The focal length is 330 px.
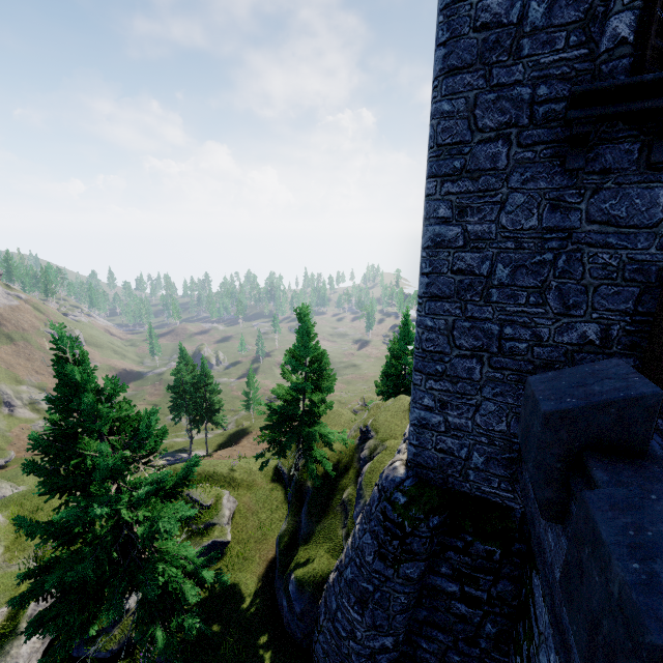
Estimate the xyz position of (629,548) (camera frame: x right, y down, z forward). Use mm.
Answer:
(2230, 1625, 2482)

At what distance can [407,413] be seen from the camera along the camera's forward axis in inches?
748

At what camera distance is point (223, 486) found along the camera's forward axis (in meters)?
19.3

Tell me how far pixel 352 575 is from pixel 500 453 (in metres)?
6.08

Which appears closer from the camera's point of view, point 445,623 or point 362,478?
point 445,623

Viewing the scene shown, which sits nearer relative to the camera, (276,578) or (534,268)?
(534,268)

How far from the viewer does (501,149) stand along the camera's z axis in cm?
714

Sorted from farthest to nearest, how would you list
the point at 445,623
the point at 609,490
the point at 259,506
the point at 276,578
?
the point at 259,506 > the point at 276,578 > the point at 445,623 > the point at 609,490

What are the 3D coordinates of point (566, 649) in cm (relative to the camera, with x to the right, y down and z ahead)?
(311, 421, 440)

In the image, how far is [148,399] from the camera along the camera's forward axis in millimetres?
75750

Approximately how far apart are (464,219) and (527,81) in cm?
278

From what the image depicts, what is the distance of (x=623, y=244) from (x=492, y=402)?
4.32 metres

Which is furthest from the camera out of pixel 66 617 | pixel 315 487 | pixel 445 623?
pixel 315 487

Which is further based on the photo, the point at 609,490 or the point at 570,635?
the point at 570,635

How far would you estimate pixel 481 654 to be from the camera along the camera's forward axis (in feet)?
31.4

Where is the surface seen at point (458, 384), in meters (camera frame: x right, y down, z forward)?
(3.33, 1.40, 8.70)

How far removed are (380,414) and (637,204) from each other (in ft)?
49.1

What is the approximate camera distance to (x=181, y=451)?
4559 cm

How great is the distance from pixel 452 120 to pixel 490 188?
1739mm

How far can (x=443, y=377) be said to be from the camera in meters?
8.82

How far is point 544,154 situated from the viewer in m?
6.84

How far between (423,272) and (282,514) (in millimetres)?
17133

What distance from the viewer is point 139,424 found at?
9758mm
